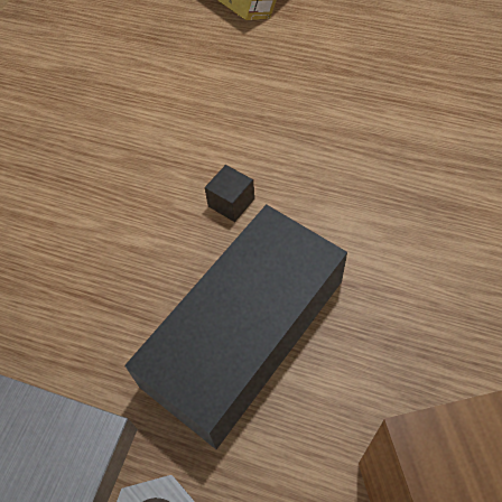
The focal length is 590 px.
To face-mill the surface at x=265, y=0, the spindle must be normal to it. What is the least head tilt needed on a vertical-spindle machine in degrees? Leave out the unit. 90
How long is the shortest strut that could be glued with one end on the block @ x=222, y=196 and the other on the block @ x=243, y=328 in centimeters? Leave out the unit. 2.1
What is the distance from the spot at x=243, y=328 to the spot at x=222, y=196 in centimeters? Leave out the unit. 8.8
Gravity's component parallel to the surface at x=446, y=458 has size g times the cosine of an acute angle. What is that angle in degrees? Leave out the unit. 90
